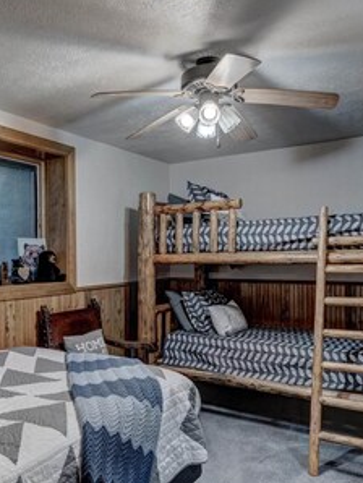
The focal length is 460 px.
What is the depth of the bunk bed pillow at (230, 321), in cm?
407.4
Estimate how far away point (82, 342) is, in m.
3.490
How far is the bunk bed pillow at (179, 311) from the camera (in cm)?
412.5
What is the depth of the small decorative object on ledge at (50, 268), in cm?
378.3
